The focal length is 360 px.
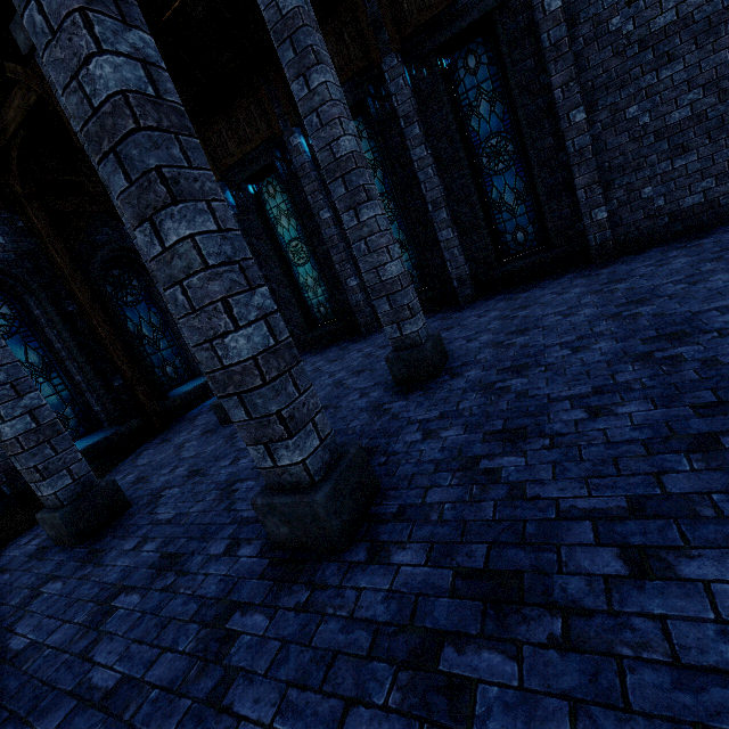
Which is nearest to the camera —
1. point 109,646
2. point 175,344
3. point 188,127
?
point 188,127

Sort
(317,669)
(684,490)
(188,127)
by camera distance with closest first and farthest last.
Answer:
1. (317,669)
2. (684,490)
3. (188,127)

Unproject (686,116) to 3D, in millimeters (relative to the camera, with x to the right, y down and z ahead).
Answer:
(5862, -4514, 6641)

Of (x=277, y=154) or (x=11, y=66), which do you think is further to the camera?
(x=277, y=154)

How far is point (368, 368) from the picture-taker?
7.16m

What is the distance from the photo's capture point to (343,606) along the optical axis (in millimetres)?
2203

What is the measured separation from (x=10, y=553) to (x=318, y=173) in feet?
32.5

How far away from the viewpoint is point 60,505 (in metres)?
4.54

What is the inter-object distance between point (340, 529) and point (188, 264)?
79.7 inches

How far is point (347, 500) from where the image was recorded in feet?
8.93

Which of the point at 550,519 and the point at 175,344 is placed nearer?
the point at 550,519

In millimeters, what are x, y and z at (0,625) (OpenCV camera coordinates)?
(-3510, 2521, 3516)

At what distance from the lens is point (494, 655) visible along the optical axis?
1.64m

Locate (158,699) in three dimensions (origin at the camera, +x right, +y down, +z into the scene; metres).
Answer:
(-1.18, 1.93, 2.09)

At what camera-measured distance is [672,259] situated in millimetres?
6152

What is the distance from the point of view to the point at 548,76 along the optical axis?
728 cm

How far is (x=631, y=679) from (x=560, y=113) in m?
9.00

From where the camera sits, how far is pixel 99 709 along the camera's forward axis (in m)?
2.19

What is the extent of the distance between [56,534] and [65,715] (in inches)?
126

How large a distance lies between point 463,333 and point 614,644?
573 cm

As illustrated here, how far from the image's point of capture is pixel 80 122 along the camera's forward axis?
7.11 ft

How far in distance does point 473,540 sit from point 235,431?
5.35 m
